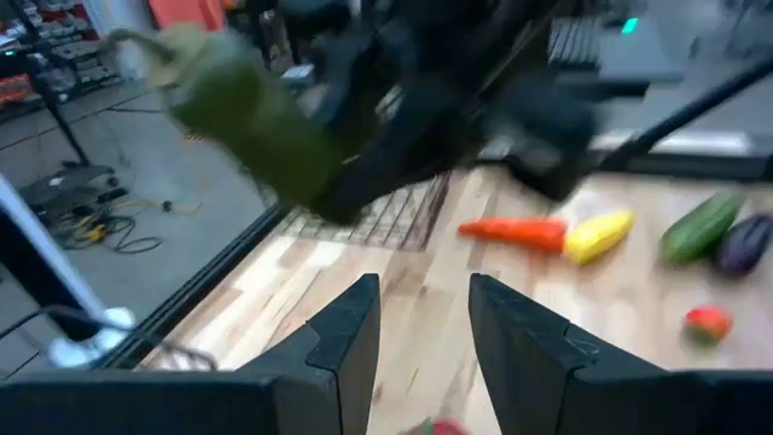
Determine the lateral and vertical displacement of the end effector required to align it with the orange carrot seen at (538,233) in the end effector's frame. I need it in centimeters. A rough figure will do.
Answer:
18 right and 13 down
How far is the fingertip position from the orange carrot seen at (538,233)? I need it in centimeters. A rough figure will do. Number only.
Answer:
44
